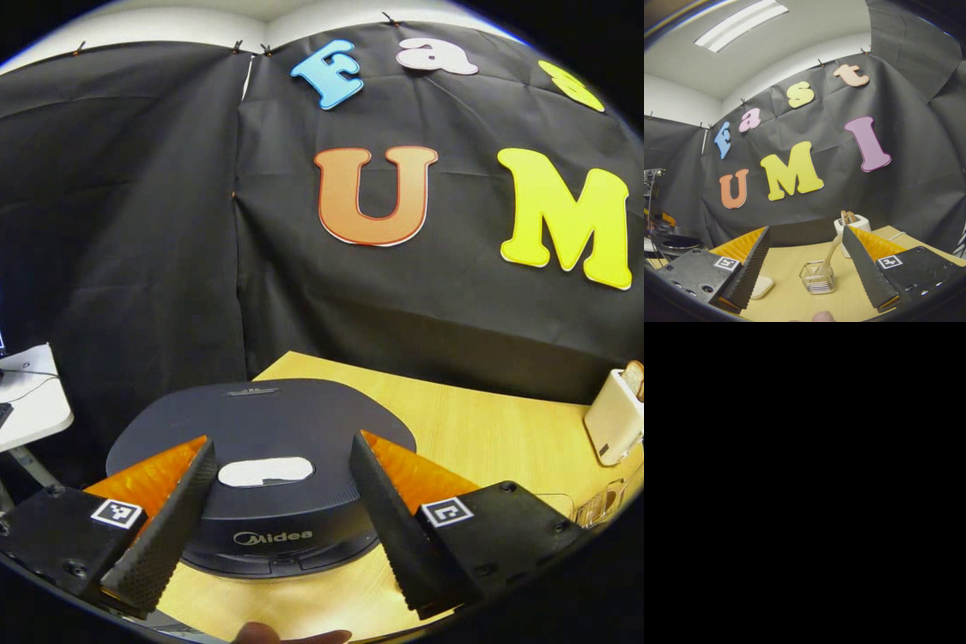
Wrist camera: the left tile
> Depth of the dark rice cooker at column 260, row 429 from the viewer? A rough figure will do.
Around 17 cm
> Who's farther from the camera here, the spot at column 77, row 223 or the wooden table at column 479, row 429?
The spot at column 77, row 223
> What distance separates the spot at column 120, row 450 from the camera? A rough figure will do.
Around 13 cm
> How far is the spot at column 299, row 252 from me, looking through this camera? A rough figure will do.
Around 68 cm
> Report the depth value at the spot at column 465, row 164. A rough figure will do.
Around 44 cm
